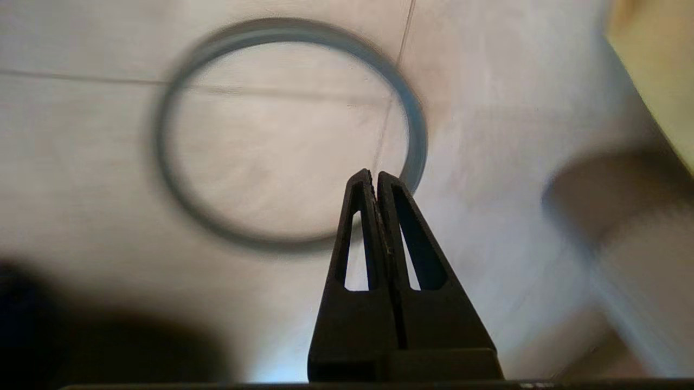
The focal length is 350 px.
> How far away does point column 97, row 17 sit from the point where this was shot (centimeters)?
Approx. 23.0 cm.
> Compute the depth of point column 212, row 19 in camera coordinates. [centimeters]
Approx. 24.1 cm.
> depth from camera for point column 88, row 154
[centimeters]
Approx. 29.3 cm.
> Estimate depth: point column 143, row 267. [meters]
Approx. 0.399 m.
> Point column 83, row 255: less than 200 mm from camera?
No.
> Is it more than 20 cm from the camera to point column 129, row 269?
Yes.
